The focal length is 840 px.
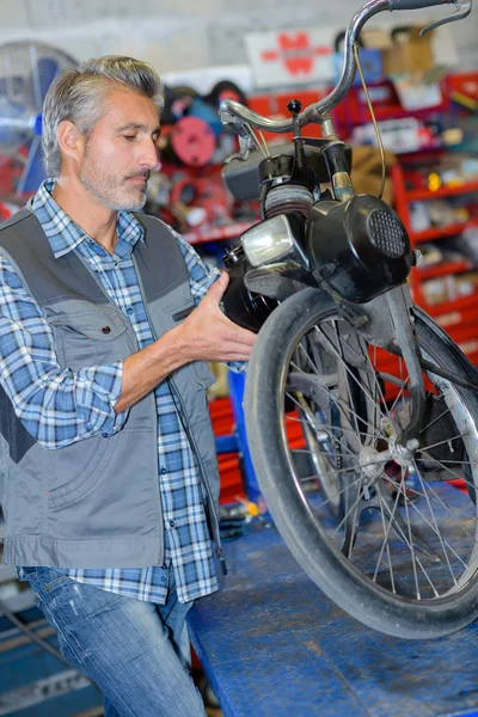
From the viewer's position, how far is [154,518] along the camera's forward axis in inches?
62.7

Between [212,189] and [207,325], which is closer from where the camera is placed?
[207,325]

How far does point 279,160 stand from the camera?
1.50 metres

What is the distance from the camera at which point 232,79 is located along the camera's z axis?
4770 mm

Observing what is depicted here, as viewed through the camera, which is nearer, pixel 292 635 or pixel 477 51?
pixel 292 635

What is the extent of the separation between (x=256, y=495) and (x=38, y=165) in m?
1.81

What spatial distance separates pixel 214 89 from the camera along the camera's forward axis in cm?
443

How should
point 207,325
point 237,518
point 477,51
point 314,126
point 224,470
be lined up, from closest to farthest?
point 207,325
point 237,518
point 224,470
point 314,126
point 477,51

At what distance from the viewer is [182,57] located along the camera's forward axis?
4.86 m

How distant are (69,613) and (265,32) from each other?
13.7 ft

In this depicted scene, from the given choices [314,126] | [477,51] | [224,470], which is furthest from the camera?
[477,51]

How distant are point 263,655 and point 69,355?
647 millimetres

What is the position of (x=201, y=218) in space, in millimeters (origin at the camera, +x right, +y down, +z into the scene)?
(-193, -720, 4297)

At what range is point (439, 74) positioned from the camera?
16.1ft

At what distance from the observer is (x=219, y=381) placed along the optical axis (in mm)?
4281

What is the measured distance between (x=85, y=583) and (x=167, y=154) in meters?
3.10

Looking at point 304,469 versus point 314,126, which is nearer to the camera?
point 304,469

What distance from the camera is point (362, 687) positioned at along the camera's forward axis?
1.28 metres

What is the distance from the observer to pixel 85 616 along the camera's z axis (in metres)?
1.55

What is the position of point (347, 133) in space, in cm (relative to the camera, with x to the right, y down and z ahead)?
(63, -132, 491)

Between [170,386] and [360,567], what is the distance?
55 centimetres

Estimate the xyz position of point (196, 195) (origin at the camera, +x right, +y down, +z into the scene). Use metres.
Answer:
(-0.23, -0.87, 4.45)

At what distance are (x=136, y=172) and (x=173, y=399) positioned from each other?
47 centimetres
